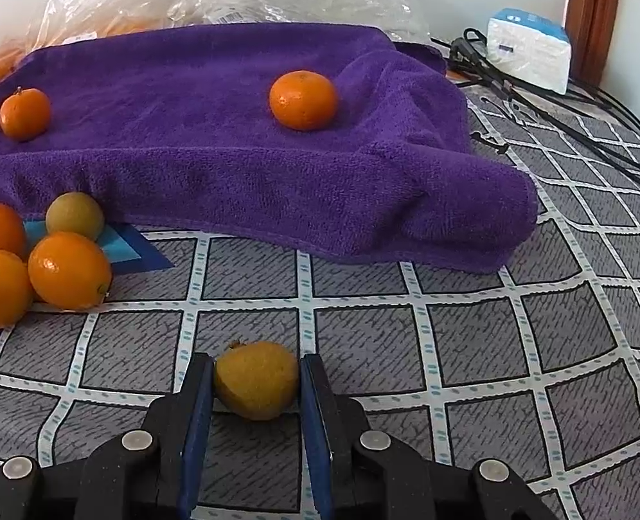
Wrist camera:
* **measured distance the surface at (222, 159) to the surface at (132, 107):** 15.1 centimetres.
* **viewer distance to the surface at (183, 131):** 21.9 centimetres.
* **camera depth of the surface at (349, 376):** 12.7 centimetres.
